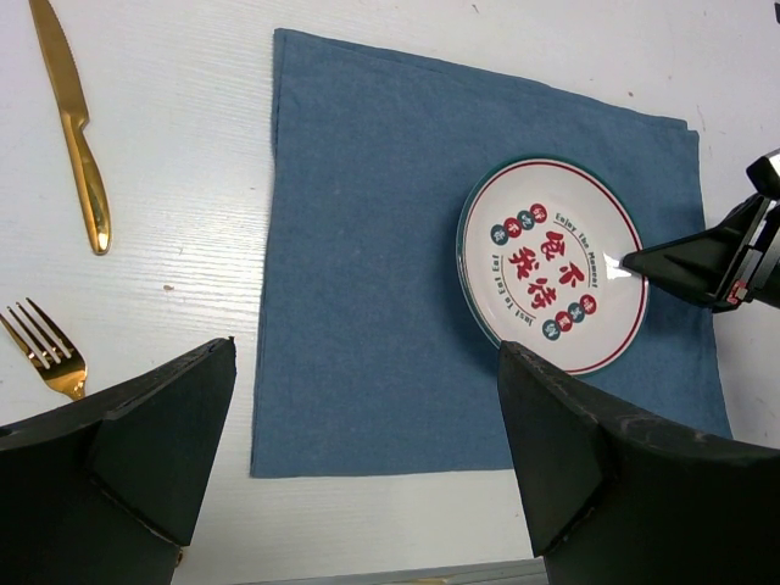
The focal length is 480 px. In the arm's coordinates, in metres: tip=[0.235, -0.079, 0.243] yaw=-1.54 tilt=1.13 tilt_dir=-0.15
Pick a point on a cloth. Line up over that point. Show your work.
Cloth: at (378, 365)
Spot straight below the gripper: (269, 380)
Offset right in the image ≈ 0.086 m
Offset up in the image ≈ 0.013 m
Image right, in the arm's axes = (cos(yaw), sin(yaw)) = (cos(-1.54), sin(-1.54)) = (0.031, -1.000)
Image up, in the arm's axes = (-sin(yaw), cos(yaw)) = (1.000, 0.031)
Move = offset right * image right + offset up * image up = 0.086 * (0.031, -1.000) + 0.013 * (1.000, 0.031) = (0.016, -0.086) m
Target = tip + move = (0.235, -0.079) + (0.016, -0.086) = (0.251, -0.165) m
Length of the move = sqrt(0.016^2 + (-0.086)^2) = 0.087 m
Already lined up (within 0.02 m)? 0.087 >= 0.02, so no
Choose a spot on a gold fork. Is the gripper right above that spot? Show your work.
Gold fork: at (61, 368)
Spot straight below the gripper: (269, 380)
Offset right in the image ≈ -0.139 m
Offset up in the image ≈ 0.005 m
Image right, in the arm's axes = (cos(yaw), sin(yaw)) = (cos(-1.54), sin(-1.54)) = (0.031, -1.000)
Image up, in the arm's axes = (-sin(yaw), cos(yaw)) = (1.000, 0.031)
Move = offset right * image right + offset up * image up = -0.139 * (0.031, -1.000) + 0.005 * (1.000, 0.031) = (0.001, 0.139) m
Target = tip + move = (0.235, -0.079) + (0.001, 0.139) = (0.236, 0.060) m
Length of the move = sqrt(0.001^2 + 0.139^2) = 0.139 m
Lined up (within 0.02 m)? 0.139 >= 0.02, so no
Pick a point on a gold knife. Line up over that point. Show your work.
Gold knife: at (55, 49)
Spot straight below the gripper: (269, 380)
Offset right in the image ≈ -0.169 m
Offset up in the image ≈ 0.238 m
Image right, in the arm's axes = (cos(yaw), sin(yaw)) = (cos(-1.54), sin(-1.54)) = (0.031, -1.000)
Image up, in the arm's axes = (-sin(yaw), cos(yaw)) = (1.000, 0.031)
Move = offset right * image right + offset up * image up = -0.169 * (0.031, -1.000) + 0.238 * (1.000, 0.031) = (0.233, 0.176) m
Target = tip + move = (0.235, -0.079) + (0.233, 0.176) = (0.468, 0.097) m
Length of the move = sqrt(0.233^2 + 0.176^2) = 0.292 m
Already lined up (within 0.02 m)? 0.292 >= 0.02, so no
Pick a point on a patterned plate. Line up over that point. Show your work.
Patterned plate: at (545, 234)
Spot straight below the gripper: (269, 380)
Offset right in the image ≈ 0.237 m
Offset up in the image ≈ 0.133 m
Image right, in the arm's axes = (cos(yaw), sin(yaw)) = (cos(-1.54), sin(-1.54)) = (0.031, -1.000)
Image up, in the arm's axes = (-sin(yaw), cos(yaw)) = (1.000, 0.031)
Move = offset right * image right + offset up * image up = 0.237 * (0.031, -1.000) + 0.133 * (1.000, 0.031) = (0.140, -0.233) m
Target = tip + move = (0.235, -0.079) + (0.140, -0.233) = (0.375, -0.312) m
Length of the move = sqrt(0.140^2 + (-0.233)^2) = 0.272 m
Already lined up (within 0.02 m)? 0.272 >= 0.02, so no
